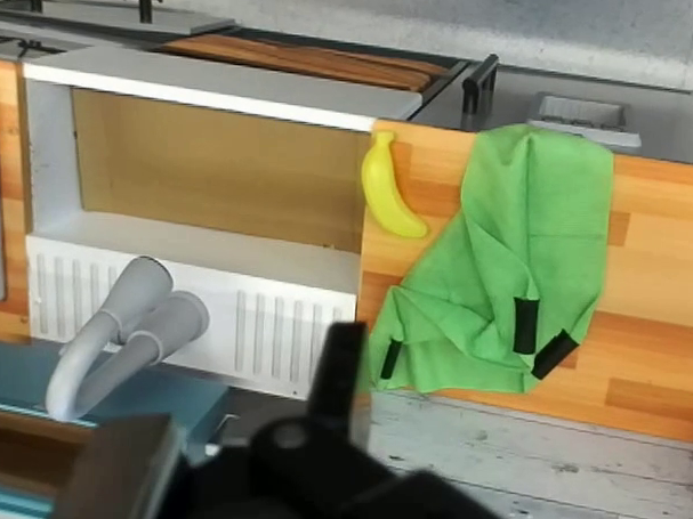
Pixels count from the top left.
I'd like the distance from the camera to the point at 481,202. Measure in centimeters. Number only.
66.2
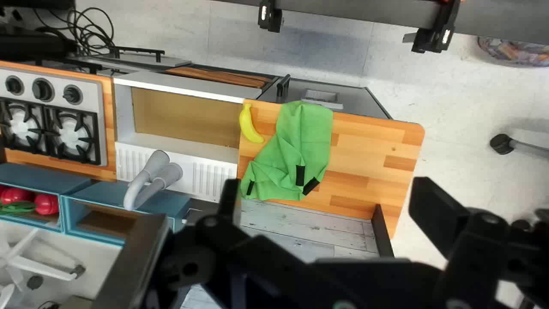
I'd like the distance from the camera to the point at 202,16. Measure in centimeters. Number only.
119.5
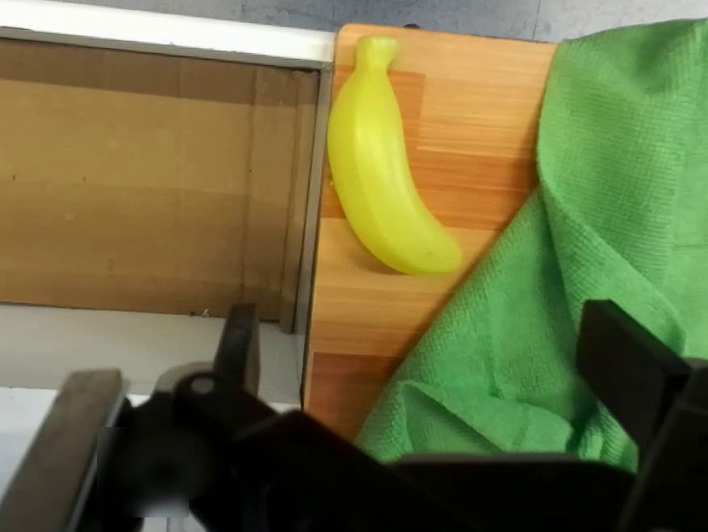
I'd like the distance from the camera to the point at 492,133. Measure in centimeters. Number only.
23.6
